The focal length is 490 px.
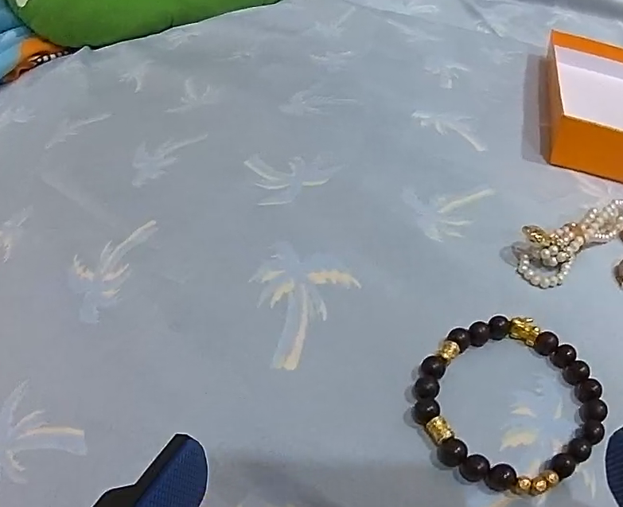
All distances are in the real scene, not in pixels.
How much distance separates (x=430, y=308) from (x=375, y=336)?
0.95 inches

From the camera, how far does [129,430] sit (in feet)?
0.473

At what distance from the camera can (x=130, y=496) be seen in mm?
84

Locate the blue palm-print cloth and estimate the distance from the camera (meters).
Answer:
(164,251), 0.207 meters

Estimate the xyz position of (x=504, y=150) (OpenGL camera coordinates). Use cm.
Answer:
(10.8, 6.0, -26.0)

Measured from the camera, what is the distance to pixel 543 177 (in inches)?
9.38

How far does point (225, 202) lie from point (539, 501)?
7.14 inches

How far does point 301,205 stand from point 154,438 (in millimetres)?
123

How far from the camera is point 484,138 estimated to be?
10.66 inches

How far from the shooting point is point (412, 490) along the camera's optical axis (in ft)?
0.408

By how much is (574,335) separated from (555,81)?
0.655 ft

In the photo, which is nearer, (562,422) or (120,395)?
(562,422)

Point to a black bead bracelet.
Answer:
(510, 407)

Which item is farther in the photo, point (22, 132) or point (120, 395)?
point (22, 132)

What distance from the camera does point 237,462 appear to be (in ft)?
0.444

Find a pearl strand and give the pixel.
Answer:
(566, 251)

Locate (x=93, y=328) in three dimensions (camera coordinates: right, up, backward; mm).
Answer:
(-86, -27, -177)

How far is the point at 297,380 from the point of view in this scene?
15.5 centimetres

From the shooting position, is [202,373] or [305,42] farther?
[305,42]

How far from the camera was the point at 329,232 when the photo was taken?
0.688ft
